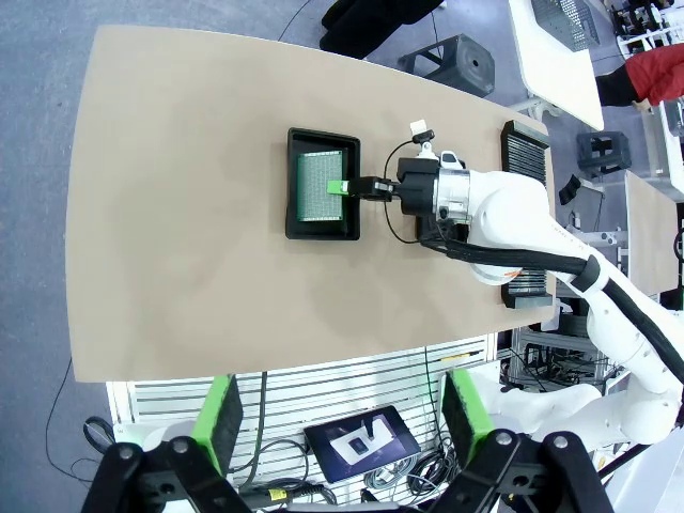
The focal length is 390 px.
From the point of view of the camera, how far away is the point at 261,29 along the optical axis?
4.789 ft

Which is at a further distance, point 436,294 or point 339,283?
point 436,294

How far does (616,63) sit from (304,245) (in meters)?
5.510

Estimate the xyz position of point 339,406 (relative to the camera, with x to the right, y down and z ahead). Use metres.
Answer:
(-0.008, 0.338, 0.858)

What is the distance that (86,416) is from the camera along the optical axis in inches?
46.03

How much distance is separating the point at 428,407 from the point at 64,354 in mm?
1276

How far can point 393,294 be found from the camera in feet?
2.487

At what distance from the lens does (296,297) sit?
2.171 ft

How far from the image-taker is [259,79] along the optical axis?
24.41 inches

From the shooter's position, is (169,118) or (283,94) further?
(283,94)

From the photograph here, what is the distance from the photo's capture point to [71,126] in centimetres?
111.8

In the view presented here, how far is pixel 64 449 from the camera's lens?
1113mm

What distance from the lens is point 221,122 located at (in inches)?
23.33

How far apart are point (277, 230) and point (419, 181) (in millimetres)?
249

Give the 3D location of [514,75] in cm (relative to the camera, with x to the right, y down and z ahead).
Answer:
(120.7, -130.9, 229.9)

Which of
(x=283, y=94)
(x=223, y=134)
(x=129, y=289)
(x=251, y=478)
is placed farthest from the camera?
(x=251, y=478)

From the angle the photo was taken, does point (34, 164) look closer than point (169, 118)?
No

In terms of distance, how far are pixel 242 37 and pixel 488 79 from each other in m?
1.384

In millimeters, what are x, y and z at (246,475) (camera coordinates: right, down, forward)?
(-211, 468, 738)

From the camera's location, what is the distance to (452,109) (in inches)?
32.79

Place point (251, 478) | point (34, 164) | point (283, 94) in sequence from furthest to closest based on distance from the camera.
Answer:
1. point (34, 164)
2. point (251, 478)
3. point (283, 94)

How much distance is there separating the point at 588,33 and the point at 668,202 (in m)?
1.295

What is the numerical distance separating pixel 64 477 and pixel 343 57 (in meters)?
1.772
